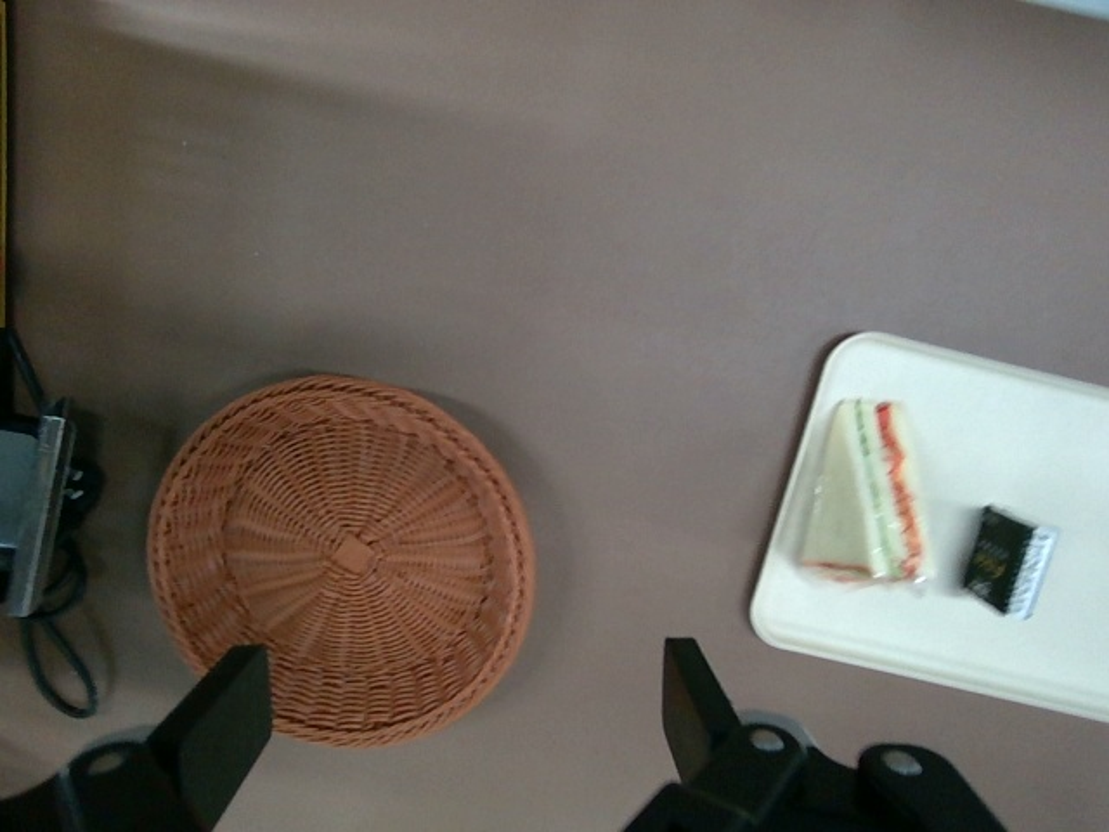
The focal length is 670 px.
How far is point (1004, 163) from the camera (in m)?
0.498
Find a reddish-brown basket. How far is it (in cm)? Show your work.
Position in the image: (337, 527)
Endpoints: (185, 443), (502, 674)
Span in pixels = √((502 − 185)² + (674 − 443)²) = 392 px
Real span ≈ 29.0 cm
Distance = focal length × real span ÷ span in pixels = 670 × 29.0 ÷ 392 = 49.6 cm
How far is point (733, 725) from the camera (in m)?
0.113
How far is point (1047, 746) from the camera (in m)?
0.577
